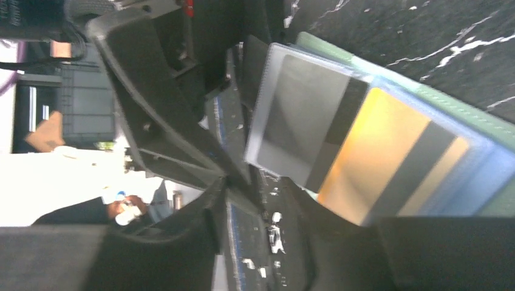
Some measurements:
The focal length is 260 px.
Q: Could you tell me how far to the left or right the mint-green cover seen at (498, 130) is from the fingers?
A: 90 millimetres right.
